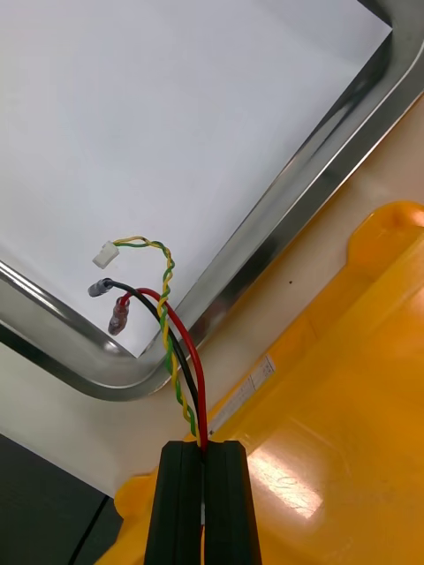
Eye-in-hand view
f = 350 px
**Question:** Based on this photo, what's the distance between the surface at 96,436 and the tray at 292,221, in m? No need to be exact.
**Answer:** 0.20 m

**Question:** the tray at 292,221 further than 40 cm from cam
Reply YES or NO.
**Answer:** NO

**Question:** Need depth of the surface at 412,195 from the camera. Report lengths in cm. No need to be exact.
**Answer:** 19 cm

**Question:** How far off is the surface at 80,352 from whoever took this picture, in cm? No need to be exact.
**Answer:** 20 cm

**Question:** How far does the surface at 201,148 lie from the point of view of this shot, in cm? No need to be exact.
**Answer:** 18 cm

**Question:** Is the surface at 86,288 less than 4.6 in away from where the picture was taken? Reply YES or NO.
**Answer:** NO

